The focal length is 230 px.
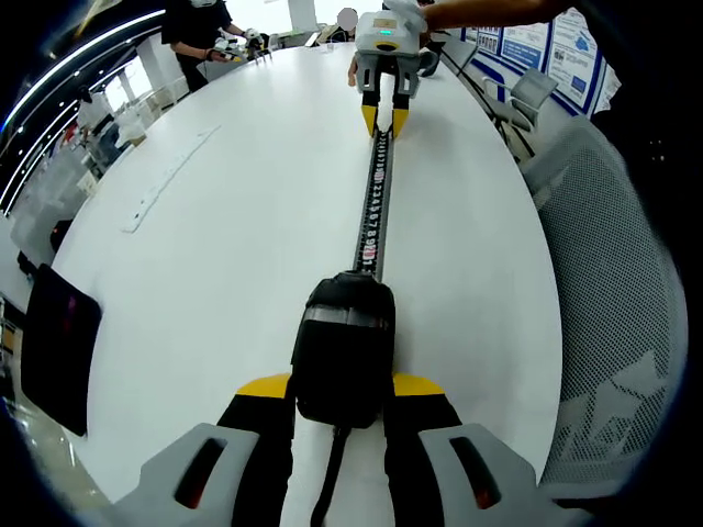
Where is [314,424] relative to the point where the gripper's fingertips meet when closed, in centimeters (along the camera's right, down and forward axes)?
(-2.7, 5.8, 2.9)

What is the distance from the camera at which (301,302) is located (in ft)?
0.64

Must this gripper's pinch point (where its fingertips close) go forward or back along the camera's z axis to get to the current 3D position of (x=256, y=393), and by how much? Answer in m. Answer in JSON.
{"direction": "back", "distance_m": 0.032}

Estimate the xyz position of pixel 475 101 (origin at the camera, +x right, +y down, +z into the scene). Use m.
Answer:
(0.341, -0.440, 0.422)

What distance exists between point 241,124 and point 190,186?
0.20 m

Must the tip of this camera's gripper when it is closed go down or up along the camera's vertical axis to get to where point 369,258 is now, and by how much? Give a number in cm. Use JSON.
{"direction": "up", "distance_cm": 6.7}

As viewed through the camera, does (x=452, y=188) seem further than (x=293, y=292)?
Yes

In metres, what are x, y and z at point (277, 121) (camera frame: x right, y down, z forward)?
(-0.131, -0.282, 0.367)

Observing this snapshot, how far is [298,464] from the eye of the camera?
0.13m

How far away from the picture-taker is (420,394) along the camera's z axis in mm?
86

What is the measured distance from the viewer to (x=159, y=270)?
22.0 centimetres

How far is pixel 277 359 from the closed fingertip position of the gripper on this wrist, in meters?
0.08

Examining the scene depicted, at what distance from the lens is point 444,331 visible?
0.575 feet

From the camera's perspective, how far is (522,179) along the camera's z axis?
264mm

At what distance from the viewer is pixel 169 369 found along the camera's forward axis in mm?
164

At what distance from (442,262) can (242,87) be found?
0.88 m

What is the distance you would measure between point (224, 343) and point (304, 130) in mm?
340

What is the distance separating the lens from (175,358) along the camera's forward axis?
170 millimetres

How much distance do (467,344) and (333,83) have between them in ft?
2.12

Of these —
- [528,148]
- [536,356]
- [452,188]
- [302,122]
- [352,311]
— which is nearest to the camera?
[352,311]

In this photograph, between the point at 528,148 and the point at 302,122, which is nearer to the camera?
the point at 302,122

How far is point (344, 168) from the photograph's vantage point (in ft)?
0.90

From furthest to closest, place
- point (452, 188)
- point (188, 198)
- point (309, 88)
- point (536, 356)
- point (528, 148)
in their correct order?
point (528, 148)
point (309, 88)
point (188, 198)
point (452, 188)
point (536, 356)

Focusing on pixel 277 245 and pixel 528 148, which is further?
pixel 528 148

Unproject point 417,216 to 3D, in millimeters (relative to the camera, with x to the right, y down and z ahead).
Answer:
(76, -54, 232)

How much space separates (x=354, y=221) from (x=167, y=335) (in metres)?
0.23

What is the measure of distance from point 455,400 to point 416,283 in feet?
0.35
